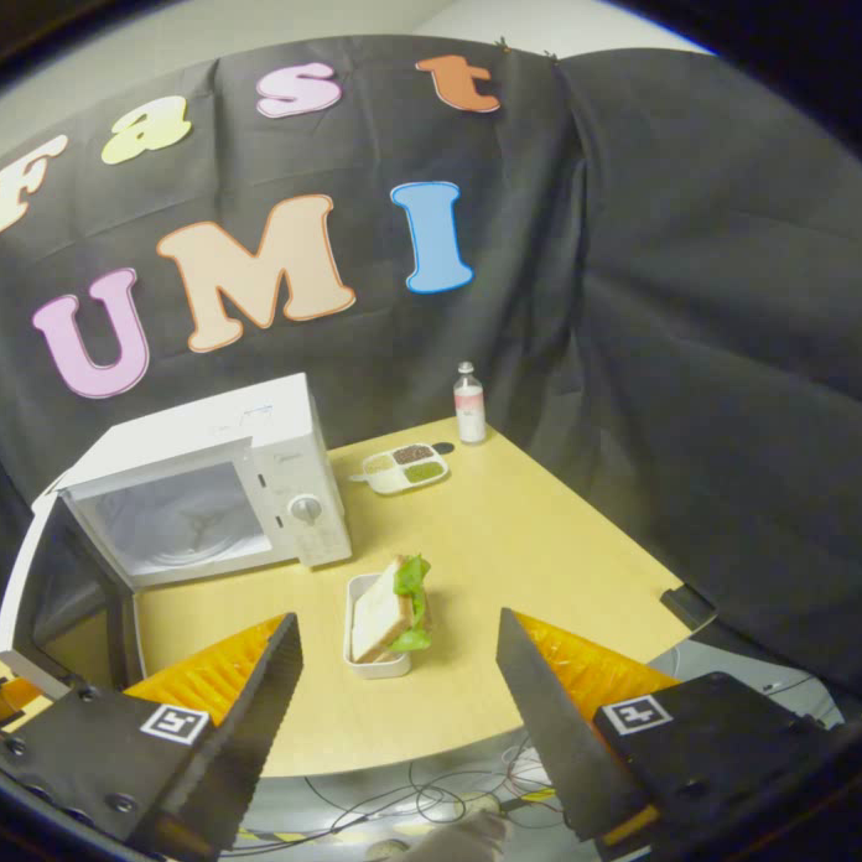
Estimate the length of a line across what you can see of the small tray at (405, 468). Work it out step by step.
Real size ≈ 17.2 cm
Edge pixels: (361, 480), (444, 458)
Size in pixels = √((444 − 361)² + (480 − 458)²) = 86 px
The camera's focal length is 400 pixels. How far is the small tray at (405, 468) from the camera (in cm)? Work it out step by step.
Depth = focal length × real size ÷ size in pixels = 400 × 17.2 ÷ 86 = 80.0 cm
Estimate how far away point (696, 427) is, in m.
0.691
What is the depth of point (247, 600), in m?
0.527
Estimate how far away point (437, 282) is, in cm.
79.2
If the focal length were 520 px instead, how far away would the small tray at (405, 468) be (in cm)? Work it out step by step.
Depth = focal length × real size ÷ size in pixels = 520 × 17.2 ÷ 86 = 104.0 cm
